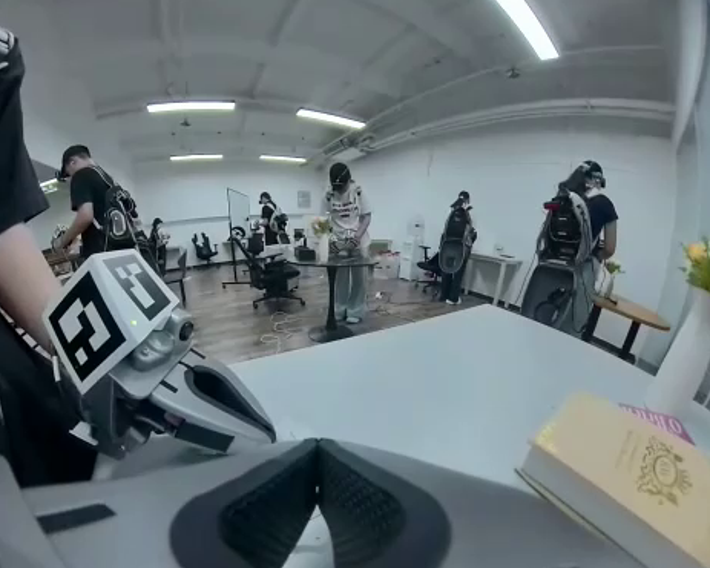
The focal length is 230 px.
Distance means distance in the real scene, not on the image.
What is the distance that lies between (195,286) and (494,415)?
4.883m

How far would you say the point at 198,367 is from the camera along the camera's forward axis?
0.162 meters

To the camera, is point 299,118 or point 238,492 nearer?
point 238,492

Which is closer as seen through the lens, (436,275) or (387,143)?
(436,275)

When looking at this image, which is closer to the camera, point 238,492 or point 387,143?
point 238,492

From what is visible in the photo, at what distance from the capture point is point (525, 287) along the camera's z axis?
123.02 inches

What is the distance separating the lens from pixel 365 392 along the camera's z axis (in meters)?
0.300

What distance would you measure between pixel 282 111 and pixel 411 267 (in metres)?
4.185

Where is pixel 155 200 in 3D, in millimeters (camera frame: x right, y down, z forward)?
(-4702, -2274, 4391)

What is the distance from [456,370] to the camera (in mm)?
368

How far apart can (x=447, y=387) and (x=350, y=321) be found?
2193 mm

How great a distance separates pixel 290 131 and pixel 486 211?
475.5cm

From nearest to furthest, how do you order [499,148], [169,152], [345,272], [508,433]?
[508,433] → [345,272] → [499,148] → [169,152]

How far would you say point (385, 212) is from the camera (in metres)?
5.388

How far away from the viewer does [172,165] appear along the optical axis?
447.7 cm

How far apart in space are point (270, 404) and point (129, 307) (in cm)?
21.3

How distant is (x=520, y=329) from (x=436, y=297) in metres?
3.152

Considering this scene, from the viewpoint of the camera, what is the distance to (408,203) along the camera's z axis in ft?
15.853

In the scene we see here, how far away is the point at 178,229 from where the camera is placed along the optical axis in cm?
480.2

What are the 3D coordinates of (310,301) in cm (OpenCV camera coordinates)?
(-61.9, 24.0, 319.9)

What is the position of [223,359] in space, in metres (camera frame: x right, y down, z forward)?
(-1.067, 0.596, 1.612)

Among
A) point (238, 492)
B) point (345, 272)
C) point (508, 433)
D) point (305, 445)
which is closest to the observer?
point (238, 492)

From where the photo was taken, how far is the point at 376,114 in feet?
15.532
